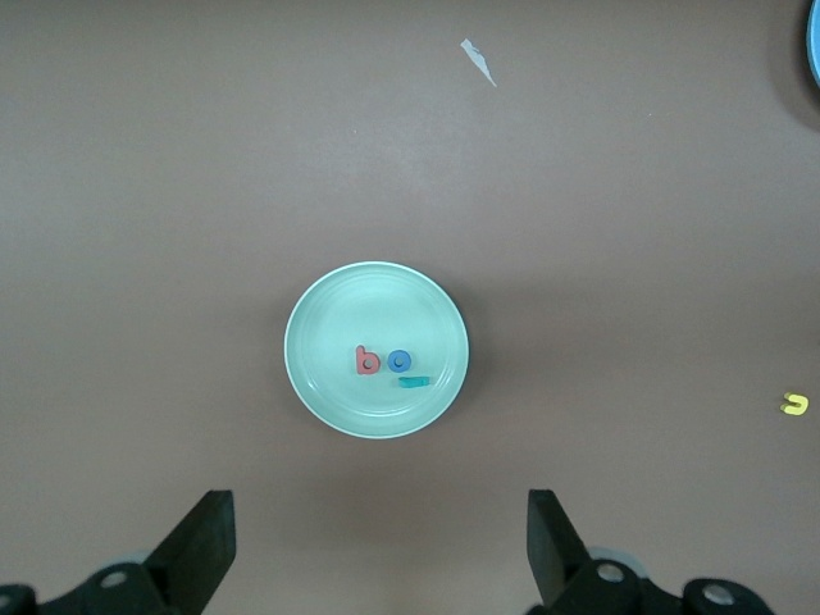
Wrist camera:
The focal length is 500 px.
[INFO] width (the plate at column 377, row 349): 197 millimeters
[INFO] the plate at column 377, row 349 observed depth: 554 millimeters
